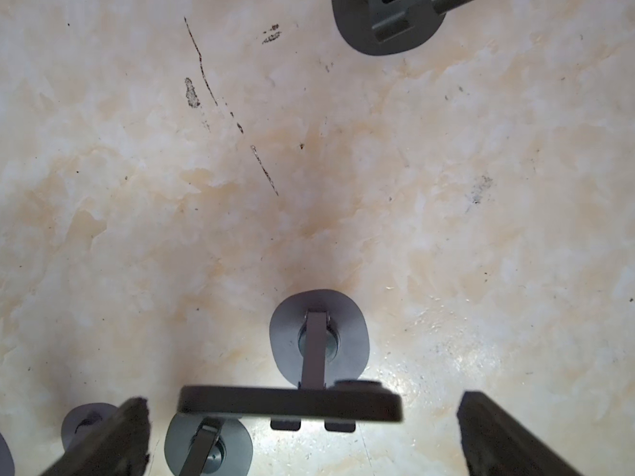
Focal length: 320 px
How far from the camera would you say the empty stand at (396,7) is?
Answer:
19.0 centimetres
How big is the sideways gap from the hand to the empty stand at (396,7), and which way?
Answer:
Right by 5.7 centimetres
